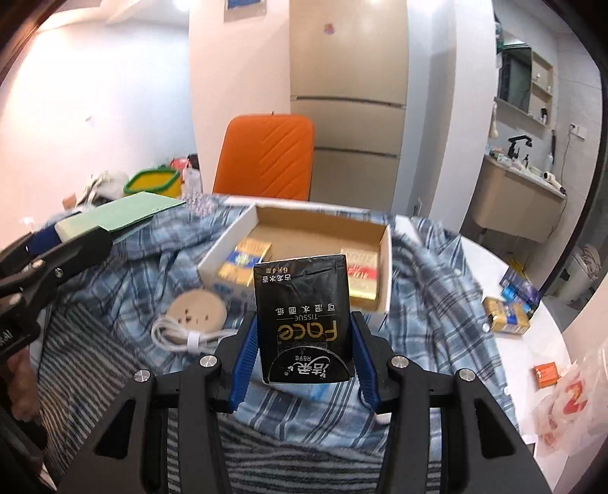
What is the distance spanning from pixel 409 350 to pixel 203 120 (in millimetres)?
1918

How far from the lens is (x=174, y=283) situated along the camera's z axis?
0.972 feet

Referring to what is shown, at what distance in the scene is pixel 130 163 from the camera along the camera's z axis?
211.0 cm

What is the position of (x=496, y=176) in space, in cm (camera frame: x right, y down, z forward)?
(106.2, -44.4, 90.5)

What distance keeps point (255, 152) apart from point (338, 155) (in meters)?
0.476

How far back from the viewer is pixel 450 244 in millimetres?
368

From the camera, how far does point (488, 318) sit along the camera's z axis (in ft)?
0.810

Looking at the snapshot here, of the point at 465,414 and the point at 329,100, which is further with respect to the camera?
the point at 329,100

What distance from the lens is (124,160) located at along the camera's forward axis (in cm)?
200.7

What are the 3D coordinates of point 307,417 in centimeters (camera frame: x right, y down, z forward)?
(0.3, 15.1, 18.1)

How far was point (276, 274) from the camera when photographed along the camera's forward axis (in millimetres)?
115

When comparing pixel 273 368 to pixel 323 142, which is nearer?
pixel 273 368

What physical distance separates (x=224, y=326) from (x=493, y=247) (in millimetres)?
2223

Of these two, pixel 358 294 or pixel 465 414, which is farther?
pixel 358 294

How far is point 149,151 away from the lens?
2.330m

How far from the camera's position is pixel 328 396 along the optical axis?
0.202 metres

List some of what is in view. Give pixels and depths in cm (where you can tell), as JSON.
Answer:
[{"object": "black tissue pack", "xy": [304, 315], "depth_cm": 10.9}, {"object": "plastic bag", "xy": [570, 403]}, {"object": "white coiled cable", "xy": [193, 342]}, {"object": "open cardboard box", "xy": [323, 232], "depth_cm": 40.6}]

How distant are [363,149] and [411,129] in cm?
65.3
